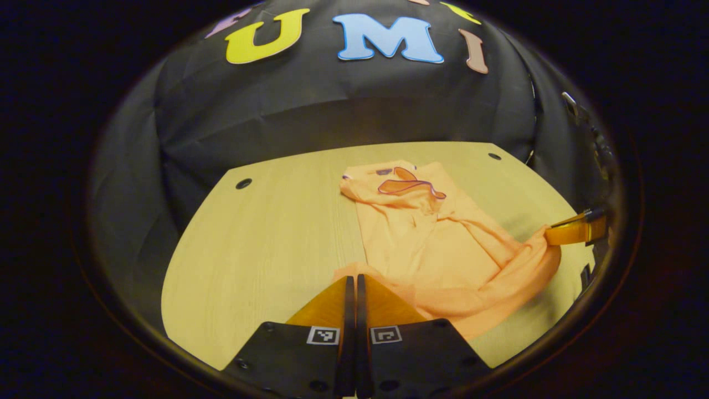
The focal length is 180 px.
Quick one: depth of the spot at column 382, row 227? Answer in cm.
~30.4cm.
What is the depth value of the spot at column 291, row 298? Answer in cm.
~20.8cm.
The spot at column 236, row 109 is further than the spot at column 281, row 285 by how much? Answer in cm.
~23.7cm.
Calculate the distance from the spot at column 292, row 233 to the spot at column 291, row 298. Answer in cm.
~14.3cm.
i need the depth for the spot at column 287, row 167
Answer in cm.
~54.8cm.
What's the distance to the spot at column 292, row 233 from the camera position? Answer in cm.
~31.4cm.
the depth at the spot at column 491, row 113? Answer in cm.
~51.8cm.
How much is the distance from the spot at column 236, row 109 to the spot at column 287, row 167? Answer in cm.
~35.6cm.
